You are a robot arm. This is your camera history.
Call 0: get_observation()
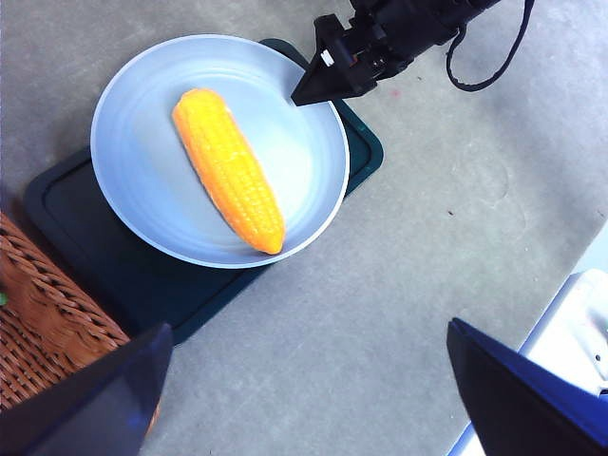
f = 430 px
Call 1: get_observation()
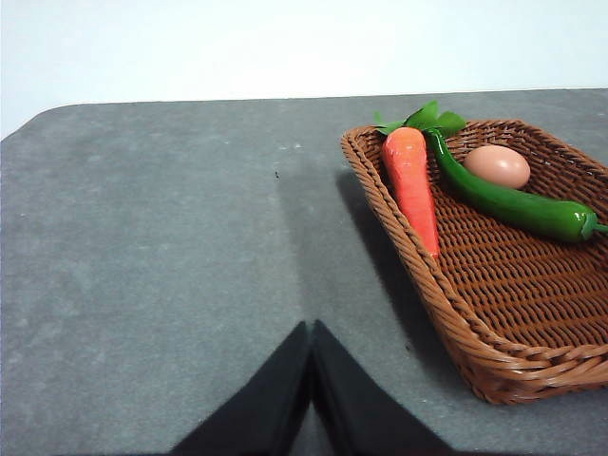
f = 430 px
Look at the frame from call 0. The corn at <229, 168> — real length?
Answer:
14.5 cm.
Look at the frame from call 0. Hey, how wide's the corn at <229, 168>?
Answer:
4.7 cm.
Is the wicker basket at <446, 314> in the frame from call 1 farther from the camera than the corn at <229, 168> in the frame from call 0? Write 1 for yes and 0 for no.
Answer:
0
